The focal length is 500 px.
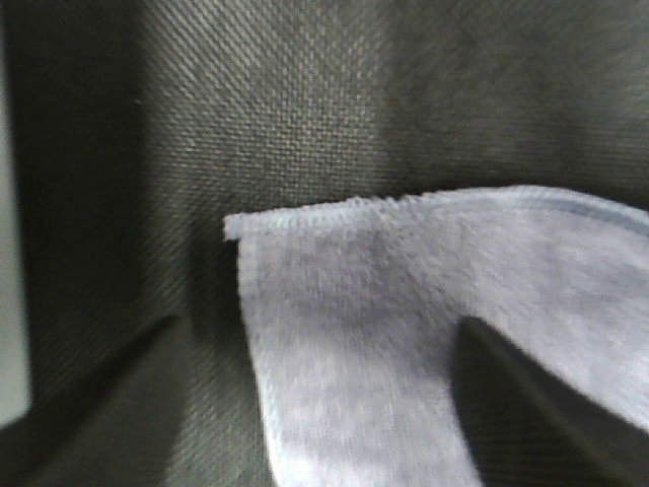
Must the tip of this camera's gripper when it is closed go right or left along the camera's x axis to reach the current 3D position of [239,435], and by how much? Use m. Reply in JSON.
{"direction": "left", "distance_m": 0.023}

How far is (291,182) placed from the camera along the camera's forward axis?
0.12 metres

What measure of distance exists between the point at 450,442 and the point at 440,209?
63mm

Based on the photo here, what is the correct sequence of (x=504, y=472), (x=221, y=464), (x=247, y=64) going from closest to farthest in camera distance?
(x=504, y=472) < (x=247, y=64) < (x=221, y=464)

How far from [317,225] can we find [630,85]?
7.6cm

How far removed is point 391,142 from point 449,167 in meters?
0.01

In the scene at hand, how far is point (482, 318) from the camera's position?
0.412 feet

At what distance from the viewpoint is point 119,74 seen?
0.398ft

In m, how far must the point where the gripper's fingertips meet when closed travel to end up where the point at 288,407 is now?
0.03

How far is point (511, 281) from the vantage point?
123 mm

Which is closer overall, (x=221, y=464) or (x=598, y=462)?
(x=598, y=462)

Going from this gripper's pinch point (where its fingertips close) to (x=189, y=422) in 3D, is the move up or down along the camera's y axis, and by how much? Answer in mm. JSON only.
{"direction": "down", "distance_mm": 24}

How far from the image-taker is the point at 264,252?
0.13 m

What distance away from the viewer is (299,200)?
124 mm

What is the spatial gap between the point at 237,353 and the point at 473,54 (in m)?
0.10

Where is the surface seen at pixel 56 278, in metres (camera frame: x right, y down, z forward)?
(-0.071, 0.015, 0.135)

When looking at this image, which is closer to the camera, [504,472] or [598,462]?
[598,462]

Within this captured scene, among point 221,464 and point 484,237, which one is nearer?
point 484,237

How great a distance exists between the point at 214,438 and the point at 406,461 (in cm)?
5.3

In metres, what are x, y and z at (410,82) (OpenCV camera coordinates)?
(0.020, -0.032, 0.115)

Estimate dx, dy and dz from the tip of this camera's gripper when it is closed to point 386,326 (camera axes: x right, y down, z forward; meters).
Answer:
(0.017, -0.005, 0.008)

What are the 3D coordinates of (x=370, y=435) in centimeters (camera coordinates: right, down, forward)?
(1.3, 5.8, 13.6)

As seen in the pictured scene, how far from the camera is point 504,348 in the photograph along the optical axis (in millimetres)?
100

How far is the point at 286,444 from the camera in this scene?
138mm

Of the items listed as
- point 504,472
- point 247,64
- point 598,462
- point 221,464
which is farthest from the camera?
point 221,464

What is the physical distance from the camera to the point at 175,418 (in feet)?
0.36

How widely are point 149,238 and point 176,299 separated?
18 mm
